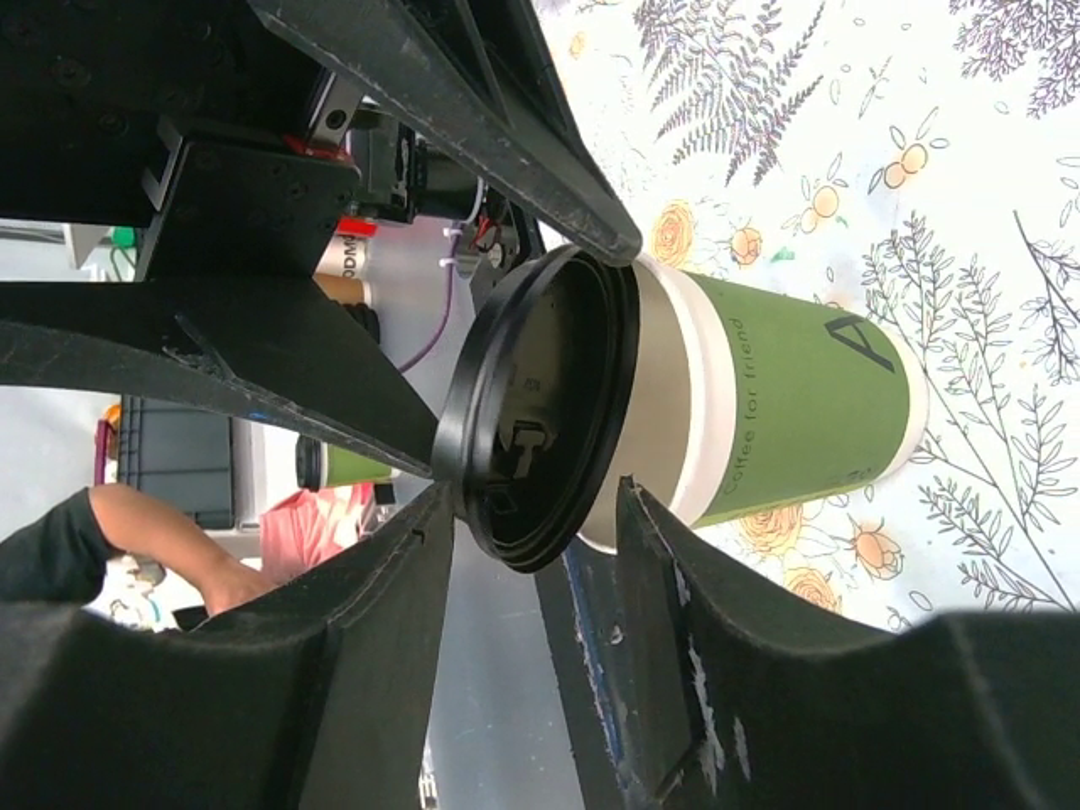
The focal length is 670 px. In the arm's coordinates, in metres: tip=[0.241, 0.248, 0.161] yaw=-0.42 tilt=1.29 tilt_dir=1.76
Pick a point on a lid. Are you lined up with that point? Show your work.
Lid: at (530, 426)
Where the gripper would land if lowered straight down: (600, 494)
Offset right in the picture ≈ -0.012 m
Offset up in the picture ≈ 0.017 m
Picture right, in the arm's axes = (cos(yaw), sin(yaw)) = (cos(-0.42), sin(-0.42)) = (0.913, -0.408)
Picture up, in the arm's axes = (-sin(yaw), cos(yaw)) = (0.408, 0.913)
Move = offset right · picture right + offset up · picture up = -0.012 · (0.913, -0.408) + 0.017 · (0.408, 0.913) = (-0.004, 0.020) m
New position = tip + move = (0.241, 0.248) + (-0.004, 0.020) = (0.237, 0.268) m
Distance to move = √((-0.004)² + 0.020²) = 0.02040 m
Lined up (within 0.02 m)? 0.02040 ≥ 0.02, so no
